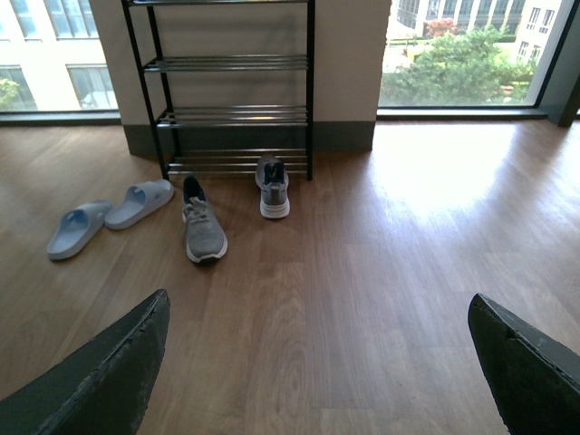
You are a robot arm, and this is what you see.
(1) Report the longest visible dimension of the placed slide at (146, 197).
Solution: 23.3 cm.
(2) What is the distance between the grey knit sneaker at (273, 181) and the placed slide at (146, 197), measured point to point?
Solution: 39.2 cm.
